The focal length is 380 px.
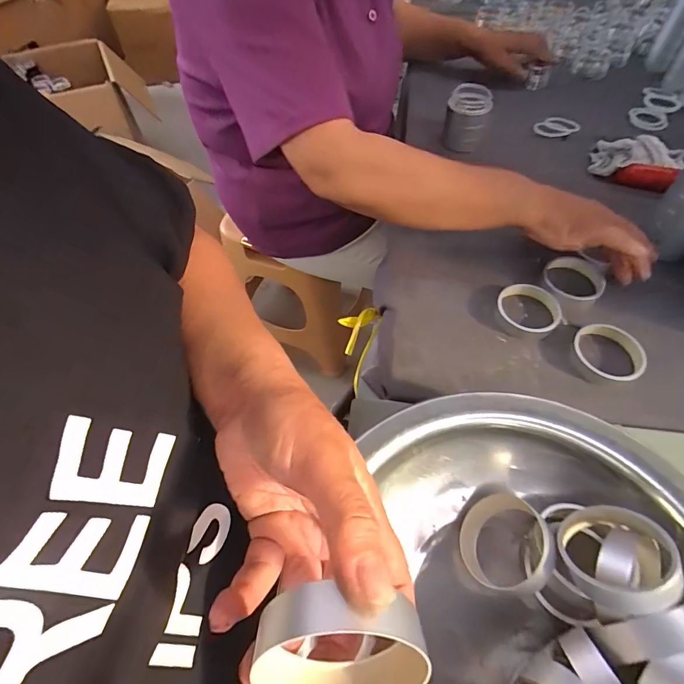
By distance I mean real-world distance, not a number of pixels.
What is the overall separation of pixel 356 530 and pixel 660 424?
1.149 feet

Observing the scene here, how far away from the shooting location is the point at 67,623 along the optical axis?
0.581ft

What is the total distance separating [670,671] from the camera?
0.210 meters

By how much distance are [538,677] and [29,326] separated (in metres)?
0.341

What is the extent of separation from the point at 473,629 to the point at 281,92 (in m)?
0.525

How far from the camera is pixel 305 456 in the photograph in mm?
169

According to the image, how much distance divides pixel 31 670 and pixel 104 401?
0.116 metres

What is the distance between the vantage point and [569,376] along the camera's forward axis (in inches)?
14.77

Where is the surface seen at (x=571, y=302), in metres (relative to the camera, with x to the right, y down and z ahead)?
(0.247, -0.043, 0.405)

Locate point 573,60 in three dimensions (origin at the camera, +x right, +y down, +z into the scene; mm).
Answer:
(401, -486, 652)

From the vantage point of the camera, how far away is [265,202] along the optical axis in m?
0.654

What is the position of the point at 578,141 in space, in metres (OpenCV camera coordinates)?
(0.355, -0.301, 0.566)

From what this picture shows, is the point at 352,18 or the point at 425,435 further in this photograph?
the point at 352,18

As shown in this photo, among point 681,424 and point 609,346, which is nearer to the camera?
point 681,424

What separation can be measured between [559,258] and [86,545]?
493mm

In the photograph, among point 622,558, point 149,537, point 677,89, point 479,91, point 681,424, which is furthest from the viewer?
point 677,89

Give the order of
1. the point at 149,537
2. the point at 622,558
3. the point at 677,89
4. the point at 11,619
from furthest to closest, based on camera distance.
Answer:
the point at 677,89
the point at 622,558
the point at 149,537
the point at 11,619

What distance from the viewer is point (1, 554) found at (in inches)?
6.28

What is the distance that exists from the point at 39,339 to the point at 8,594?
113 mm

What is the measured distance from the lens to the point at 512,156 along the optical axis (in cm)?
57.8

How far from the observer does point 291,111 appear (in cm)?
40.5

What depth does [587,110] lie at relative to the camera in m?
0.638

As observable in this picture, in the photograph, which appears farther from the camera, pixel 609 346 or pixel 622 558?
pixel 609 346
